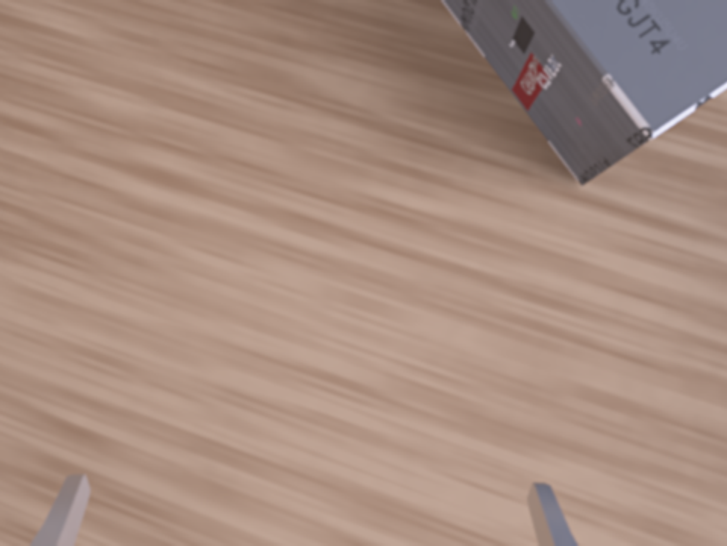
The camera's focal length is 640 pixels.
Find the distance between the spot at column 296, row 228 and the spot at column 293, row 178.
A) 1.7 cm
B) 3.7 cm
A) 1.7 cm
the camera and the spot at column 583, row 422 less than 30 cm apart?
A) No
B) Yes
B) Yes
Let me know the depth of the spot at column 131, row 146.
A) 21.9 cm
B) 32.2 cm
A) 21.9 cm
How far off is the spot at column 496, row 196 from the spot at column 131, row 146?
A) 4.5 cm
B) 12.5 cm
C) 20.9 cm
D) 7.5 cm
B) 12.5 cm
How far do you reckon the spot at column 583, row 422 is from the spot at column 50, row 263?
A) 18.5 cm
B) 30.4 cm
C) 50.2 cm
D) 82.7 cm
A) 18.5 cm
